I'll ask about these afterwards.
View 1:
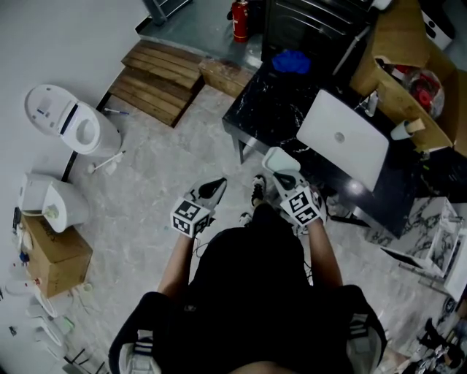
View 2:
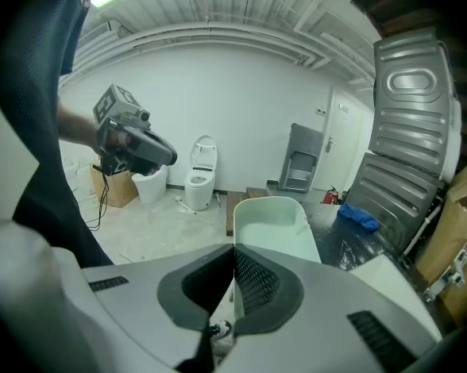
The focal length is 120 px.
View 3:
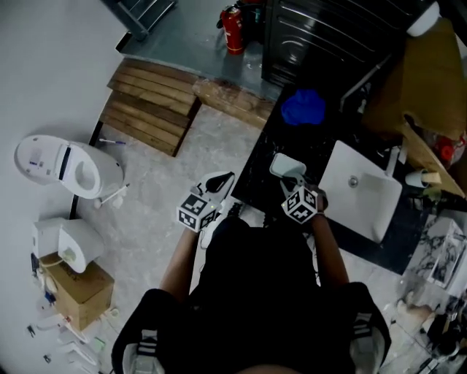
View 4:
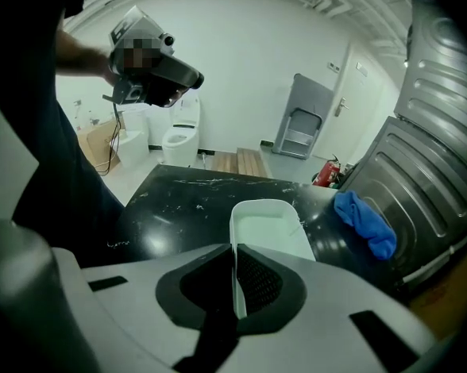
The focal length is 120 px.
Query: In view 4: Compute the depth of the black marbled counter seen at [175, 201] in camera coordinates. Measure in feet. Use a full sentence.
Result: The camera's distance to the black marbled counter seen at [175, 201] comes out to 0.5 feet.
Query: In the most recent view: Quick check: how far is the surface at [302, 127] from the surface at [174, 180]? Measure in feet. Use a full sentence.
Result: The straight-line distance between the surface at [302, 127] and the surface at [174, 180] is 6.1 feet.
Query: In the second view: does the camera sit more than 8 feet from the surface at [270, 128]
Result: No
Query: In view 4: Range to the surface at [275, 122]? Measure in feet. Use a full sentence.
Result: The surface at [275, 122] is at a depth of 5.3 feet.
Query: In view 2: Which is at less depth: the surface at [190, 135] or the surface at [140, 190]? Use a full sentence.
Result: Depth-wise, of the surface at [190, 135] and the surface at [140, 190], the nearer is the surface at [140, 190].
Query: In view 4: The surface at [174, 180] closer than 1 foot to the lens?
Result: Yes
